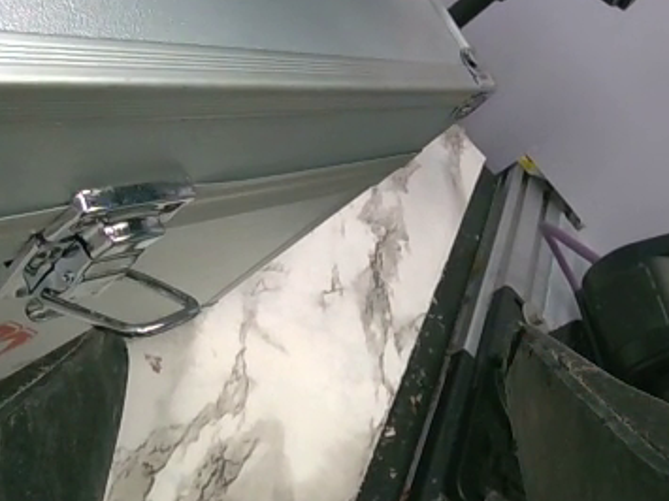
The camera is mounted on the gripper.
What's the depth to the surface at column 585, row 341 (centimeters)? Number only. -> 40.0
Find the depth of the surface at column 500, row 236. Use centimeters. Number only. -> 58.7
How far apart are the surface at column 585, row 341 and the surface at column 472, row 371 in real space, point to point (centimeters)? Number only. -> 7.4
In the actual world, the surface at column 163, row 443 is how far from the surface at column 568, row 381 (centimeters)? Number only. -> 19.6
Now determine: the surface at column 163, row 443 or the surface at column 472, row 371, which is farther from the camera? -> surface at column 472, row 371
